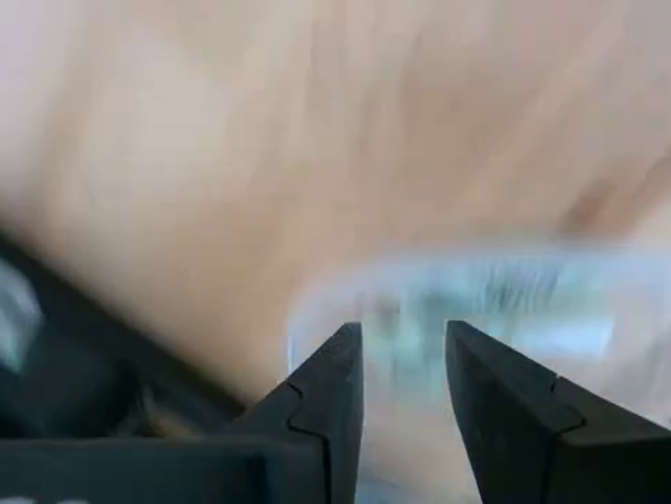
Operator: Which one's further back, the surface at (x=386, y=39) or the surface at (x=111, y=104)?
Robot: the surface at (x=111, y=104)
Operator: What distance separates the surface at (x=21, y=77) from the camera?
Robot: 19.2 centimetres
Operator: Does the surface at (x=448, y=226) lie beyond 30 centimetres of the camera? Write 1 for yes and 0 for no.
Robot: 0
Operator: The surface at (x=21, y=77) is how far from the surface at (x=448, y=226)?
Robot: 18.3 centimetres
Operator: Depth reading at the surface at (x=564, y=104)?
Robot: 14.9 centimetres
